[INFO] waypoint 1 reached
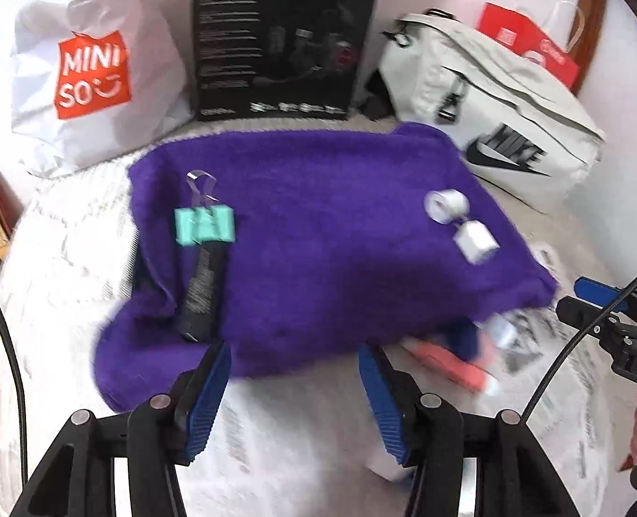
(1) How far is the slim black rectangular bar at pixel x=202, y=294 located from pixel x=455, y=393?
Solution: About 0.189 m.
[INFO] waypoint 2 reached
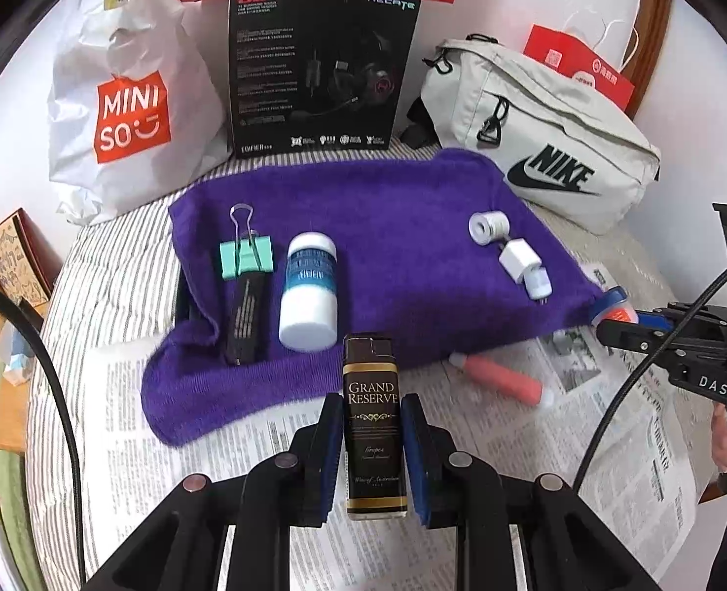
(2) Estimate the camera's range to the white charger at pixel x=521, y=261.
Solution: About 0.240 m.
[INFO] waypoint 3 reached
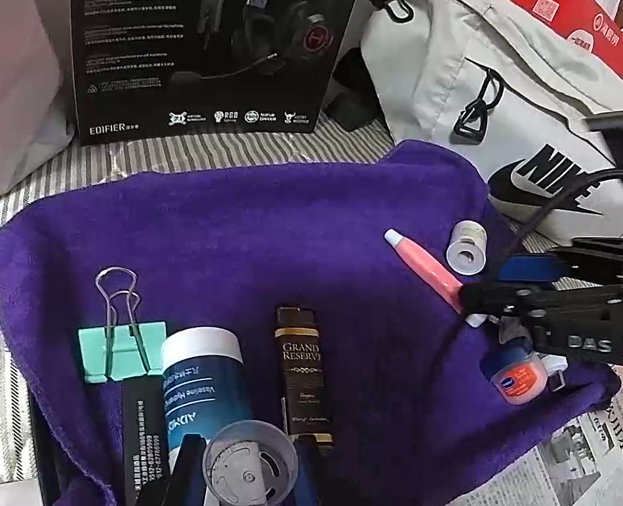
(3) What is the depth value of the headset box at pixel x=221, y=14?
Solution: About 0.252 m.
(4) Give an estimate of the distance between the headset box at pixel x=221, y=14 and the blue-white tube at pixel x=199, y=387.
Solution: About 0.255 m.
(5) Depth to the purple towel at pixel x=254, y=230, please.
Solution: About 0.252 m.
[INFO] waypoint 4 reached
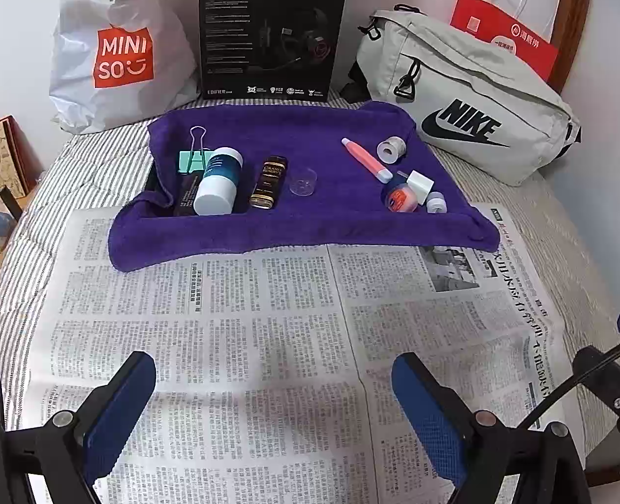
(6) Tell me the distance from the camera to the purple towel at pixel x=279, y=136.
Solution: About 0.375 m.
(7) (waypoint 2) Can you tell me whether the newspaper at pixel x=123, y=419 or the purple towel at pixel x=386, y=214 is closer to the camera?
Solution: The newspaper.
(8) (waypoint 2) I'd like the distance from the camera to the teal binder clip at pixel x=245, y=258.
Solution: About 0.221 m.
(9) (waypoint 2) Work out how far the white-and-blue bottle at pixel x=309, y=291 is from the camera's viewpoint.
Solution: About 0.180 m.
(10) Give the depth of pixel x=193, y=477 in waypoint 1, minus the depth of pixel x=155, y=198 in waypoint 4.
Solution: -0.131 m.
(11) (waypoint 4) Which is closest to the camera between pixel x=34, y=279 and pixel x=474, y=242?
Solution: Pixel x=34, y=279.
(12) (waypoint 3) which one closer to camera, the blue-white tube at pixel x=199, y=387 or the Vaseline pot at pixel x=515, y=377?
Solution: The blue-white tube.
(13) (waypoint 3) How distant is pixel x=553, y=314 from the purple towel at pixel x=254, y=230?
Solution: About 0.178 m.
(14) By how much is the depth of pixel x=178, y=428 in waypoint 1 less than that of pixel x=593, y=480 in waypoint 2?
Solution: 0.085 m.
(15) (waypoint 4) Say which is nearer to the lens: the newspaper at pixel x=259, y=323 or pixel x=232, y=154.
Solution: The newspaper at pixel x=259, y=323.
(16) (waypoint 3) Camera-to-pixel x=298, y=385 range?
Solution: About 0.180 m.
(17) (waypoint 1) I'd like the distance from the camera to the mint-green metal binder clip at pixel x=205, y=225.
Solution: About 0.202 m.
